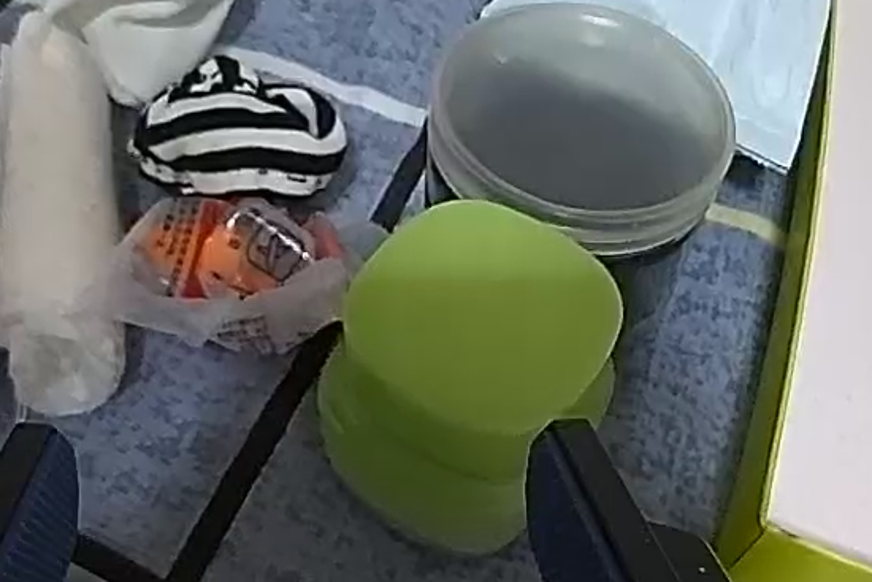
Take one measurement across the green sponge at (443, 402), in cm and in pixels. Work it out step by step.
Real span ≈ 6.7 cm
Edges: (377, 514), (549, 227)
Span in pixels = √((549 - 377)² + (514 - 227)²) = 335 px
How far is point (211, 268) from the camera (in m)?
0.216
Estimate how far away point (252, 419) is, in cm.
22.3
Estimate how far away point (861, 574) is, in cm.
16.1
